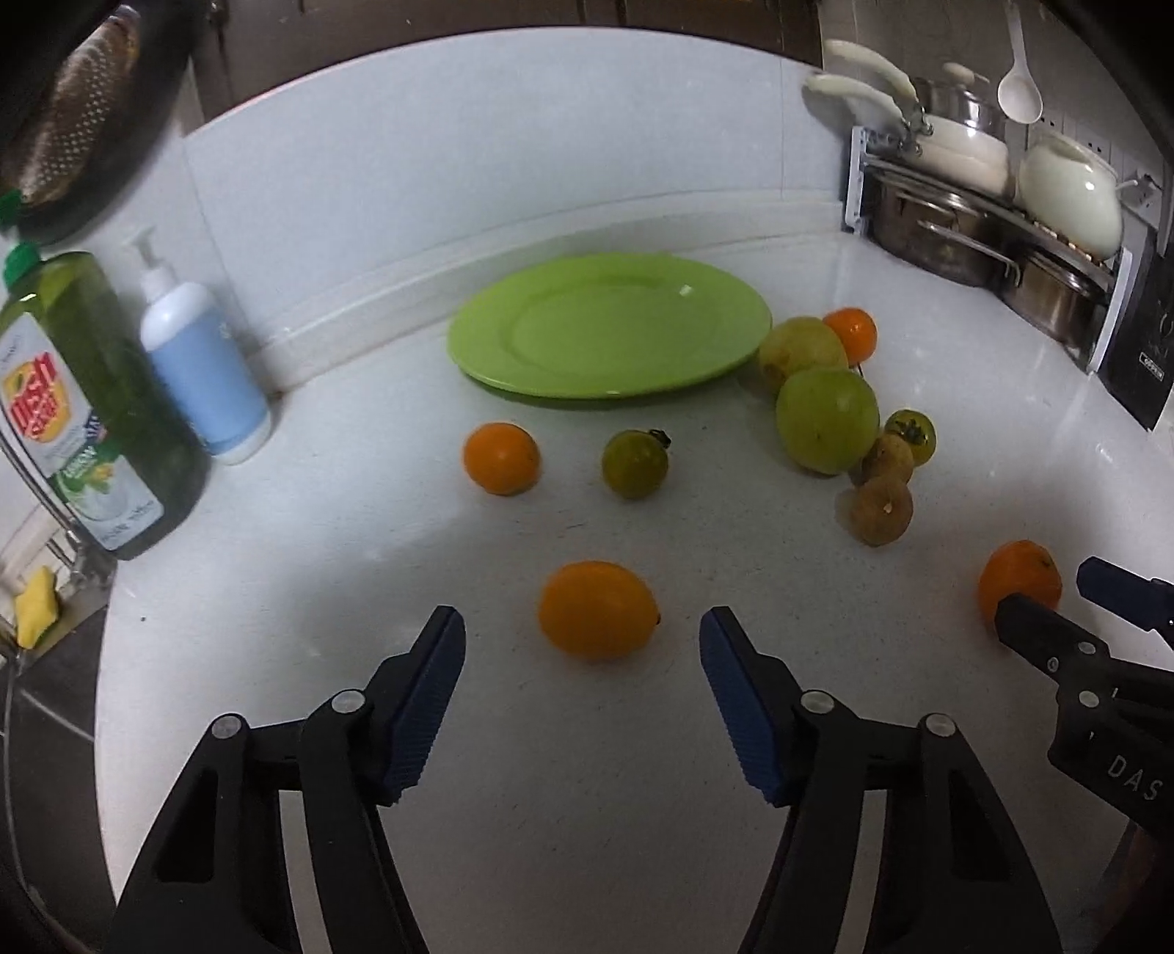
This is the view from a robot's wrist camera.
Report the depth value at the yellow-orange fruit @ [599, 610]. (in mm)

131 mm

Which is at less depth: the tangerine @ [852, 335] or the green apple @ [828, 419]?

The green apple

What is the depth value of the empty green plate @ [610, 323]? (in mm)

296 mm

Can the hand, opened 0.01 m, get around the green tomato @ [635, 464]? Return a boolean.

False

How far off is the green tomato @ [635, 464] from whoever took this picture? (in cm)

18.1 cm

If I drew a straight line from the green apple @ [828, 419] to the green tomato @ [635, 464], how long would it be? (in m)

0.084 m

